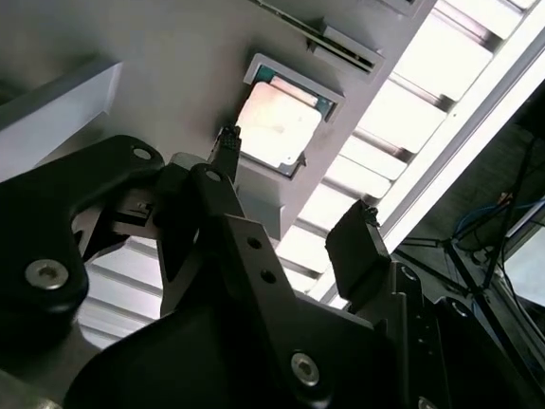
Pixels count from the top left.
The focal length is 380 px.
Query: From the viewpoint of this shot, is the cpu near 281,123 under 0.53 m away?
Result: Yes.
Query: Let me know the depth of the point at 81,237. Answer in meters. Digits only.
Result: 0.085
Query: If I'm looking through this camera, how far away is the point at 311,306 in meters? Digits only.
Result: 0.085
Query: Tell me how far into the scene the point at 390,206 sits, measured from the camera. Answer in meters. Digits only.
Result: 0.275
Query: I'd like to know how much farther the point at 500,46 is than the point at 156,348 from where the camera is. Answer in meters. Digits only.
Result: 0.155
